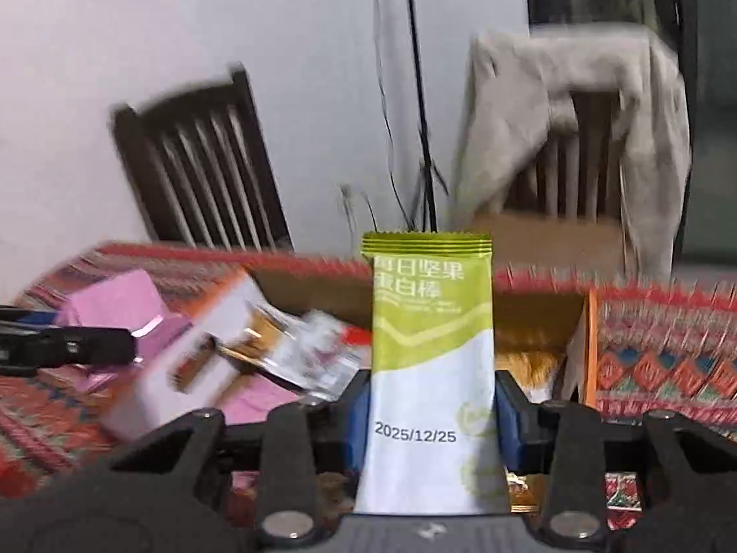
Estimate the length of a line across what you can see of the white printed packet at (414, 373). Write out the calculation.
True span ≈ 3.3 cm
Edges: (371, 373), (493, 374)
Span in the image = √((493 - 371)² + (374 - 373)²) = 122 px
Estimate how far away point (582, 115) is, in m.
1.00
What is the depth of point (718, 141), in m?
1.72
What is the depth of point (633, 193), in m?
1.02
